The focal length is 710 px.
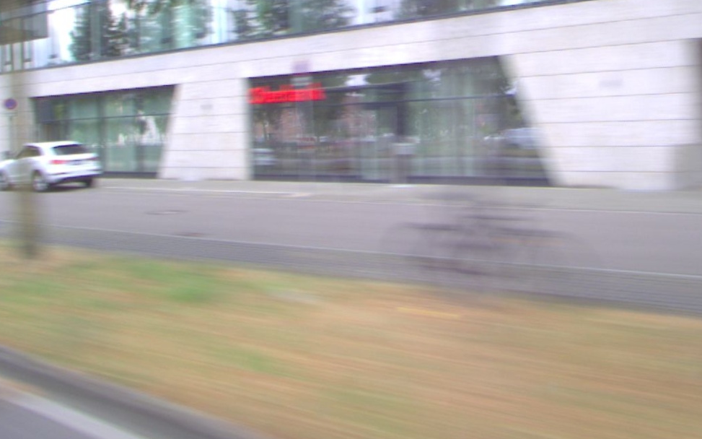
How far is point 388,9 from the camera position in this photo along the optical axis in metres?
21.3

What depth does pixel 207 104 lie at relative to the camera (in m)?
26.5

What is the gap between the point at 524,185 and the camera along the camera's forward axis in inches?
747

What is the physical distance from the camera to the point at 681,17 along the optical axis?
1572 cm

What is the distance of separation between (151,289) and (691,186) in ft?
43.5

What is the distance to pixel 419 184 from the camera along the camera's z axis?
21.1 metres

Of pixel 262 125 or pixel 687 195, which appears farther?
pixel 262 125

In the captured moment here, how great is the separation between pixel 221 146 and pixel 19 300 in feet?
64.9

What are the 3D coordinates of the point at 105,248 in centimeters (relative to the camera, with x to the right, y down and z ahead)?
(-370, 39, 1139)

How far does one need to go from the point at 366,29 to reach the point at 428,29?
2311mm

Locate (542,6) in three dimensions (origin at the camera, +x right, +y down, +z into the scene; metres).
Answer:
(5.06, -5.42, 18.02)

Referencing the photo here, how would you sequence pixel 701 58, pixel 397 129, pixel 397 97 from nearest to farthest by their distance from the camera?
pixel 701 58, pixel 397 129, pixel 397 97

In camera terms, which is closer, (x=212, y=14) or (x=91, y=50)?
(x=212, y=14)

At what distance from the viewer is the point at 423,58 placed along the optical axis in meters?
20.4

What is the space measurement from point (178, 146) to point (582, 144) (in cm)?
1610

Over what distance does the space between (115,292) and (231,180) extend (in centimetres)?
1907

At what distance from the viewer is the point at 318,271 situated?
795cm

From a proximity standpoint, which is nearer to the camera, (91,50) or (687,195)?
(687,195)

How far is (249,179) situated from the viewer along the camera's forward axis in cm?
2561

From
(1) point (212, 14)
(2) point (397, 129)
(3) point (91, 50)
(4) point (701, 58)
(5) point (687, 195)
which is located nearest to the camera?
(5) point (687, 195)

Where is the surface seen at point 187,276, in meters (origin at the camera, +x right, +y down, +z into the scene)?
(-1.70, 0.56, 7.78)

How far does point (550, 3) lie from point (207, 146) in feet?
45.9

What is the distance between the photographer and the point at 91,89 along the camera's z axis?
31059mm
